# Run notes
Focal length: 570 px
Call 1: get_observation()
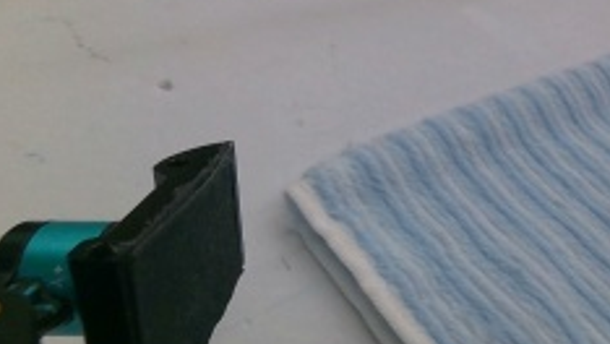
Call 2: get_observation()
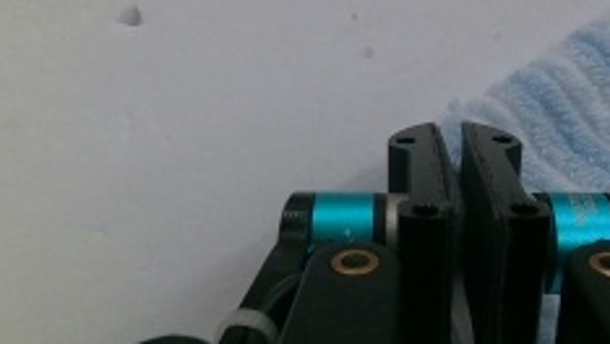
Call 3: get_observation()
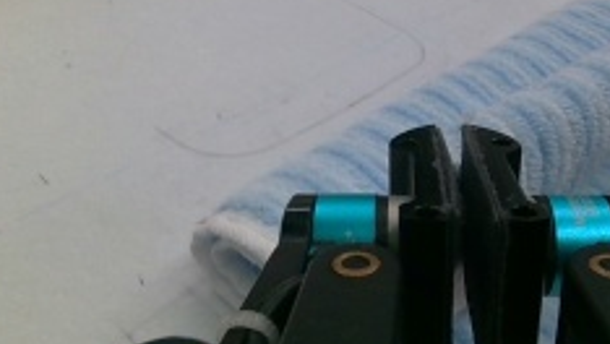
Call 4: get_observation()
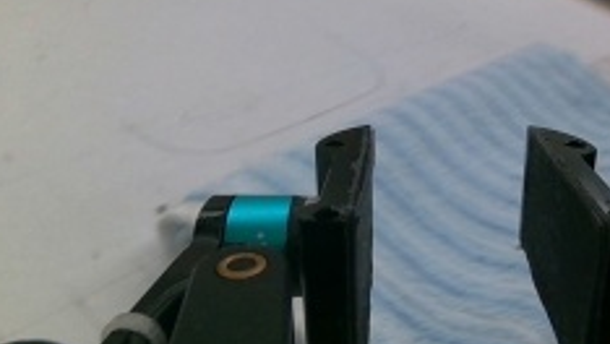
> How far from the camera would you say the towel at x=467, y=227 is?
Looks like 0.22 m.
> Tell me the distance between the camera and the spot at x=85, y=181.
The spot at x=85, y=181 sits about 0.21 m away.
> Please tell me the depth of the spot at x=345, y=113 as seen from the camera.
Roughly 0.28 m.
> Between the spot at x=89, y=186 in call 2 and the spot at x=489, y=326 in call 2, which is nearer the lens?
Pretty sure it's the spot at x=489, y=326 in call 2.
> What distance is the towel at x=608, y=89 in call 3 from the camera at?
I'd estimate 0.19 m.
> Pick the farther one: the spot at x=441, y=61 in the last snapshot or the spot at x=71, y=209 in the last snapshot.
The more distant is the spot at x=441, y=61 in the last snapshot.
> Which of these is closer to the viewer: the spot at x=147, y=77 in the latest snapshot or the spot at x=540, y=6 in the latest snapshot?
The spot at x=147, y=77 in the latest snapshot sits closer.
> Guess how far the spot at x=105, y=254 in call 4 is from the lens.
It's about 0.19 m away.
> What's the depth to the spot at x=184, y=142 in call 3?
I'd say 0.22 m.
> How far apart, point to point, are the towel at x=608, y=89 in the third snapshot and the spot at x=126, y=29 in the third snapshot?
Roughly 0.22 m.
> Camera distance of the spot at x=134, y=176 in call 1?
I'd estimate 0.21 m.
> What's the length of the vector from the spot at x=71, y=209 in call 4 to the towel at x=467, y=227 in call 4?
Roughly 0.14 m in a straight line.
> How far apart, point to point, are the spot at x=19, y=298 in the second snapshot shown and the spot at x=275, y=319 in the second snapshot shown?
I'd say 0.06 m.
